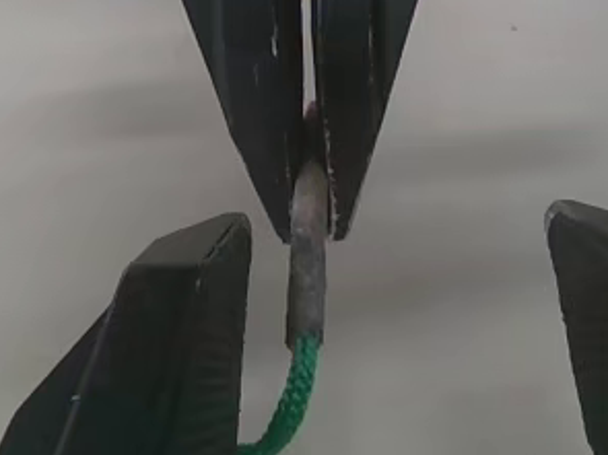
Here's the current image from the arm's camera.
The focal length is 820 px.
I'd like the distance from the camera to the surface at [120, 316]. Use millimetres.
73 mm
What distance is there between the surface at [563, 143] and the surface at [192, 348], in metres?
0.125 m
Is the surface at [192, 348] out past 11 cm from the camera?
no
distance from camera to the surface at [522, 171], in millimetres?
168 mm
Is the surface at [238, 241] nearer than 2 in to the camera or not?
no
